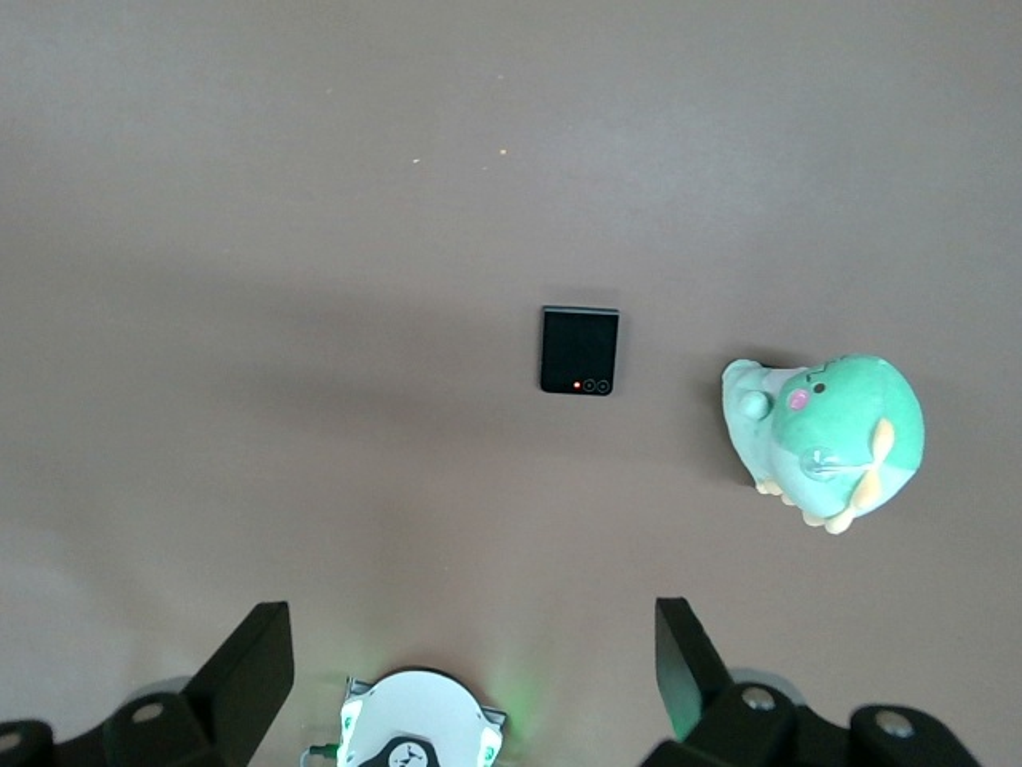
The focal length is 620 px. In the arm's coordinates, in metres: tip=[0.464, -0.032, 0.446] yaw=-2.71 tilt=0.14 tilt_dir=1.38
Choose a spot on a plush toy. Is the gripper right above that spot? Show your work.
Plush toy: at (827, 435)
Where the gripper would land: (537, 340)
Error right in the image ≈ 0.211 m
Error up in the image ≈ -0.041 m
Image right, in the arm's axes = (cos(yaw), sin(yaw)) = (cos(-2.71), sin(-2.71)) = (-0.908, -0.418)
Image up, in the arm's axes = (-sin(yaw), cos(yaw)) = (0.418, -0.908)
Move = error right × image right + error up × image up = 0.211 × (-0.908, -0.418) + (-0.041) × (0.418, -0.908) = (-0.209, -0.051) m
Target = tip + move = (0.464, -0.032) + (-0.209, -0.051) = (0.255, -0.083) m
Distance to move = √((-0.209)² + (-0.051)²) = 0.215 m
Lined up (within 0.02 m)? 0.215 ≥ 0.02, so no
